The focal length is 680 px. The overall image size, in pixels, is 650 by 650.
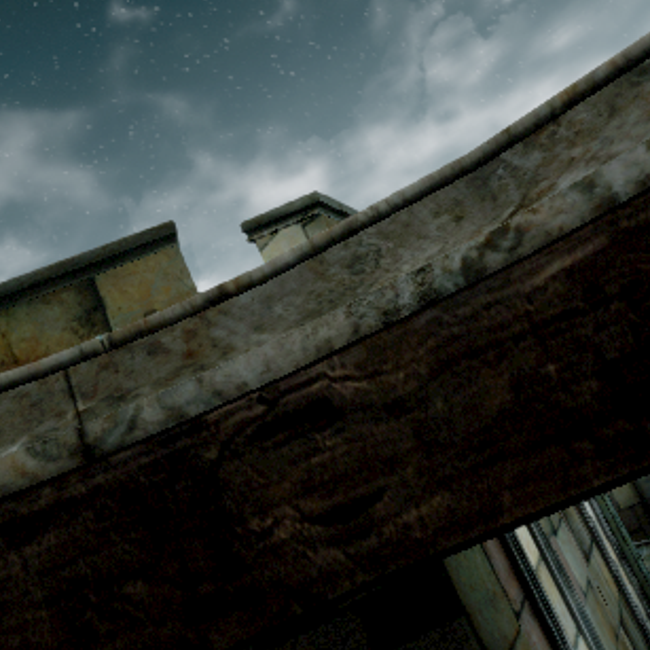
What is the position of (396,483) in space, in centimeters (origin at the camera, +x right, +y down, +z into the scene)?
(13, 29, 125)

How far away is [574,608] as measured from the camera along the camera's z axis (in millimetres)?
5604

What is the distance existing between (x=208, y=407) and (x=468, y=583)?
3.38m

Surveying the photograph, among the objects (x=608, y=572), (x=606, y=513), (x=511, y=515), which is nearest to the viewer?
(x=511, y=515)

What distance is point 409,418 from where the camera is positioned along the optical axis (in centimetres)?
126

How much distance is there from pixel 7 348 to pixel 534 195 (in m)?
3.55

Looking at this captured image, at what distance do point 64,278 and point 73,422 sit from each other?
120 inches

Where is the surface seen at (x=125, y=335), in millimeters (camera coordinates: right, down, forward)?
(-415, 23, 1385)

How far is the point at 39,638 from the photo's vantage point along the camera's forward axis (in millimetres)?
1154

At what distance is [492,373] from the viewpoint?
4.05 feet

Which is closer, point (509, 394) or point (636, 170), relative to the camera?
point (636, 170)

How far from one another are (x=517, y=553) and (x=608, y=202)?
14.8ft

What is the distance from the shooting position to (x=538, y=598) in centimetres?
503

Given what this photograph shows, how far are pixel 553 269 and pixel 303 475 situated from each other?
589 millimetres

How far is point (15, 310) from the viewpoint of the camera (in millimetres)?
4035

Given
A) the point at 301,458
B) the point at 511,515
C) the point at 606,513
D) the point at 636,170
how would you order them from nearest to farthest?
the point at 636,170, the point at 511,515, the point at 301,458, the point at 606,513

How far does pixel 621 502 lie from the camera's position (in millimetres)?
17420

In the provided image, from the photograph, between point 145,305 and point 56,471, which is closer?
point 56,471

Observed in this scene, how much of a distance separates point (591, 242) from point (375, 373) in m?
0.44

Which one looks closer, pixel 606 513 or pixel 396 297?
pixel 396 297

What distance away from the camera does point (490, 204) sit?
1.32 m

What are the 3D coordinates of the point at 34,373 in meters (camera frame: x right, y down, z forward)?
(-0.59, 0.10, 1.35)

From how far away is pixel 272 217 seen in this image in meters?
5.06
